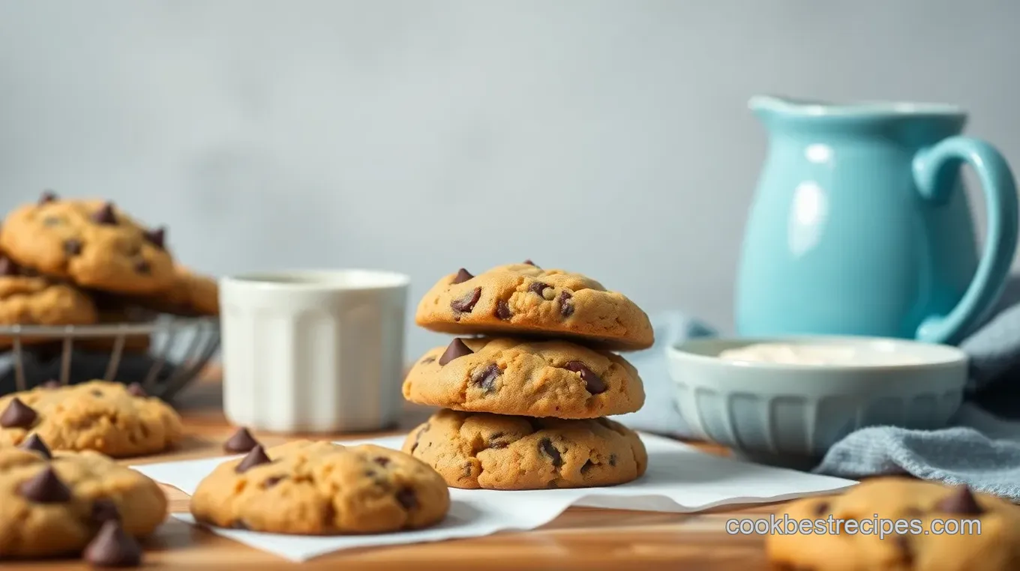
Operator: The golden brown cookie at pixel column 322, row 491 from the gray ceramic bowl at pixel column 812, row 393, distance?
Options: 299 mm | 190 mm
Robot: 190 mm
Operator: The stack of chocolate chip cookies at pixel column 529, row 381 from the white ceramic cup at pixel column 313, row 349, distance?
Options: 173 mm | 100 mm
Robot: 173 mm
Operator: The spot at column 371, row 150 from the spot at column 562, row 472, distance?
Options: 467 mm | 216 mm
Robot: 467 mm
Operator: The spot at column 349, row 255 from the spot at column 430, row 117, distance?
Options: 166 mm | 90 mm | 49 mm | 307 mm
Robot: 90 mm
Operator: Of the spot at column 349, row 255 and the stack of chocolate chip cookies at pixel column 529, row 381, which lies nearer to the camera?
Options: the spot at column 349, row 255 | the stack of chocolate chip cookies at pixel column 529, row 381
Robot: the stack of chocolate chip cookies at pixel column 529, row 381
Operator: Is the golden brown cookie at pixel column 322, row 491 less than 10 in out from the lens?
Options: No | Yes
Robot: No
